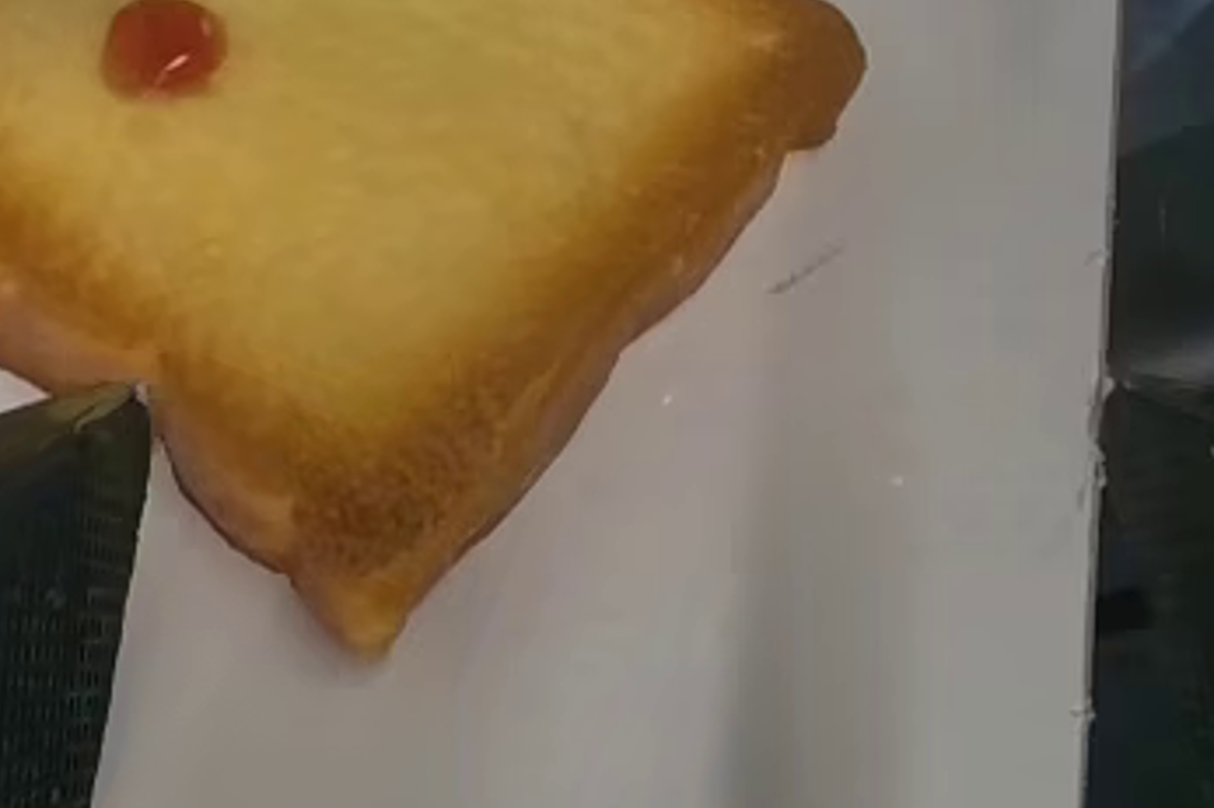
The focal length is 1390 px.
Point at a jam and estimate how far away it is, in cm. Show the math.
Position in the image: (169, 40)
Edge pixels: (106, 47), (225, 47)
Size in the image = 225 − 106 = 119 px
True size ≈ 1.6 cm
Depth = focal length × true size / size in the image = 1390 × 1.6 / 119 = 18.7 cm
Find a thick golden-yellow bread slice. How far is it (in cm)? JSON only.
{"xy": [495, 117], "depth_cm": 18.2}
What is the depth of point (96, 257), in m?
0.166
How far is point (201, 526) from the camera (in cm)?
17.1
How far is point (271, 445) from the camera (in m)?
0.153
